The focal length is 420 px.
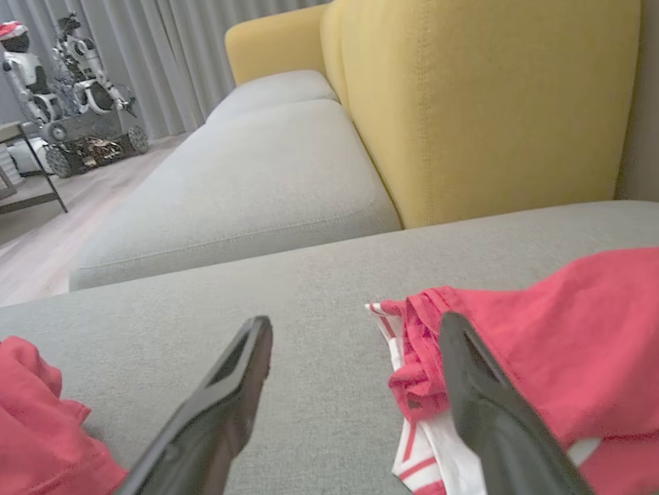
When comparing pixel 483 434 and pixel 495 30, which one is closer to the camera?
pixel 483 434

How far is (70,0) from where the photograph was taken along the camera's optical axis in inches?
134.12

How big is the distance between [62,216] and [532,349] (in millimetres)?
2518

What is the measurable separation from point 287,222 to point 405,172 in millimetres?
199

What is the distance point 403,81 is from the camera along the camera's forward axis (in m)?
0.579

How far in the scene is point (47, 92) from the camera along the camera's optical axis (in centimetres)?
337.4

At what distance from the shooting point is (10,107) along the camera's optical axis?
365.2cm

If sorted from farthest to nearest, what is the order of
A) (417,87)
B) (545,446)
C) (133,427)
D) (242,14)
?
(242,14) > (417,87) > (133,427) > (545,446)

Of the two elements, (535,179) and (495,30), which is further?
(535,179)

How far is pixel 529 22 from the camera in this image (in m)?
0.500

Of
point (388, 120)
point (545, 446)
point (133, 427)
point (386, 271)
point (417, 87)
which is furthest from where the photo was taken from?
point (388, 120)

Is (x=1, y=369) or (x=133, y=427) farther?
(x=133, y=427)

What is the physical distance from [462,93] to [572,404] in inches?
17.30

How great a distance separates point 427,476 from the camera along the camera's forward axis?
0.658 ft

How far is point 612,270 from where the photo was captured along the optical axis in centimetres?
25.8

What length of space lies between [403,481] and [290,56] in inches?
114.50

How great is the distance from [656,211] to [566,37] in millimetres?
233

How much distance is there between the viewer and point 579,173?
584mm

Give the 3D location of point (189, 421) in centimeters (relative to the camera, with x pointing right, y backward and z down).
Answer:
(-2.6, -7.4, 3.2)

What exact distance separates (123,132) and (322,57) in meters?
1.634

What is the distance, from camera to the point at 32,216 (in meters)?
2.349

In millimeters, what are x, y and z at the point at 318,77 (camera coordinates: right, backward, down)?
(-54, -2298, -883)

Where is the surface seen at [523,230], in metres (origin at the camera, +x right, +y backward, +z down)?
(0.204, -0.433, -0.018)
